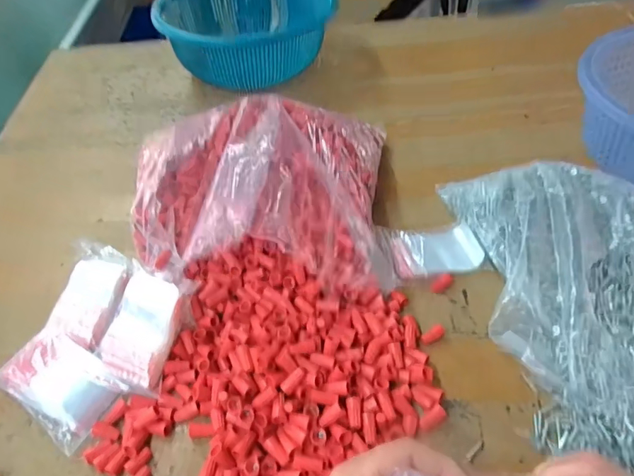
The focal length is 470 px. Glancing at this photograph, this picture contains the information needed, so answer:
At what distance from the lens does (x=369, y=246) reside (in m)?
0.477

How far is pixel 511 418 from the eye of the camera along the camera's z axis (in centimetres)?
39.5

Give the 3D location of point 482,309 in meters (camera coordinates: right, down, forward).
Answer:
(0.160, 0.070, 0.469)

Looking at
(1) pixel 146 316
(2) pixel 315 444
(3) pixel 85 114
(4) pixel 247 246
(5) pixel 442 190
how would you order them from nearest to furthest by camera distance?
(2) pixel 315 444 < (1) pixel 146 316 < (4) pixel 247 246 < (5) pixel 442 190 < (3) pixel 85 114

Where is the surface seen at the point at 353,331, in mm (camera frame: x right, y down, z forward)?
(32, 84, 422)

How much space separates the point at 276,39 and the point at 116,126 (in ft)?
0.933

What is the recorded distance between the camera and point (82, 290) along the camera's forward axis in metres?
0.457

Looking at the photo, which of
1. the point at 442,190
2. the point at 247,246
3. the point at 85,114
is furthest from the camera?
the point at 85,114

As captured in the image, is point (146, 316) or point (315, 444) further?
point (146, 316)

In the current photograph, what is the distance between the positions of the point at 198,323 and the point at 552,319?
0.324m

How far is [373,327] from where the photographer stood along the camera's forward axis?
43.0 cm

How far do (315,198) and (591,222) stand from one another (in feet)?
0.875

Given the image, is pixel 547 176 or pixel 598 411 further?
pixel 547 176

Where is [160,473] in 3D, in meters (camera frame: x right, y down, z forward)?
(-0.123, 0.184, 0.362)

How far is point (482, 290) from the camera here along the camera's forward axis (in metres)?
0.481

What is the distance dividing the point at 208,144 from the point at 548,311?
14.88 inches

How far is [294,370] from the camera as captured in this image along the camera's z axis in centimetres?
39.3

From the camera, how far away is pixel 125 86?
0.758m

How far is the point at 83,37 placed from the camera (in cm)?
101.1

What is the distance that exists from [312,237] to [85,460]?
0.918ft

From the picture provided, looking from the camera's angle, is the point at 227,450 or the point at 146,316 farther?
the point at 146,316

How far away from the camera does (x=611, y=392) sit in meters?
0.384

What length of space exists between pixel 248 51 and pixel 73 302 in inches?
18.75
